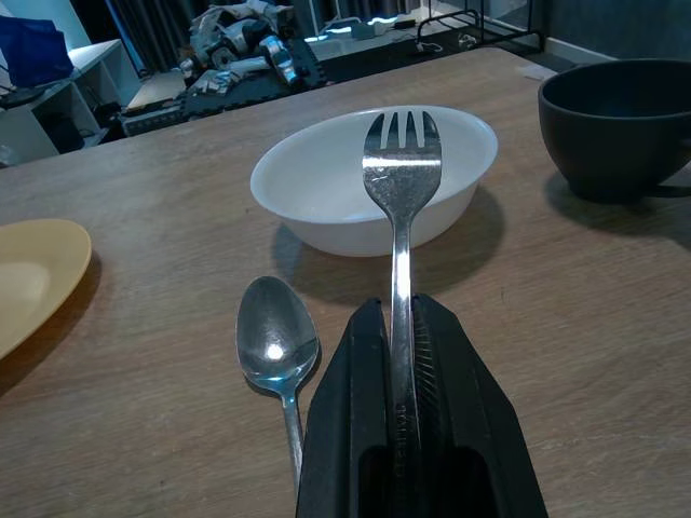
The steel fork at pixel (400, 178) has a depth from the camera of 13 cm.
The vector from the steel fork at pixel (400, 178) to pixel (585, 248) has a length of 14 cm.
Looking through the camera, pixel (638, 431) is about 15 cm away.
